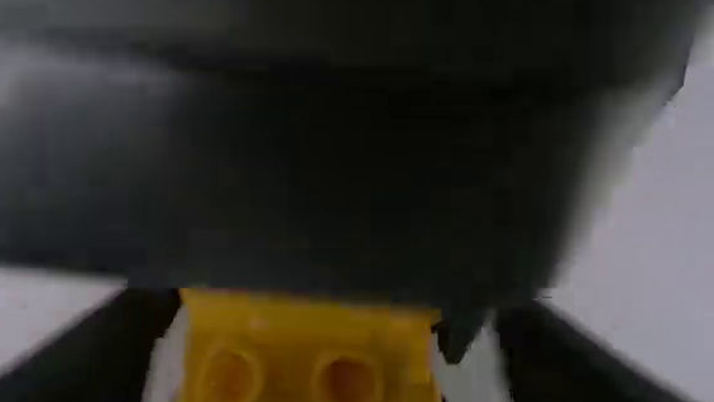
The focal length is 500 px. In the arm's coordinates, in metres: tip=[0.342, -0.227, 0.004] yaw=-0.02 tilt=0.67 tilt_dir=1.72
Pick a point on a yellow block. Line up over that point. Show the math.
Yellow block: at (277, 363)
Where the gripper would land: (323, 310)
Error right in the picture ~ -0.007 m
Error up in the picture ~ -0.008 m
Picture right, in the arm's axes = (cos(yaw), sin(yaw)) = (cos(-0.02), sin(-0.02)) = (1.000, -0.020)
Picture up, in the arm's axes = (-sin(yaw), cos(yaw)) = (0.020, 1.000)
Move = error right * picture right + error up * picture up = -0.007 * (1.000, -0.020) + (-0.008) * (0.020, 1.000) = (-0.007, -0.008) m
Target = tip + move = (0.342, -0.227) + (-0.007, -0.008) = (0.335, -0.235) m
Length of the move = sqrt((-0.007)**2 + (-0.008)**2) = 0.011 m
Lined up already (within 0.02 m)? 0.011 < 0.02, so yes
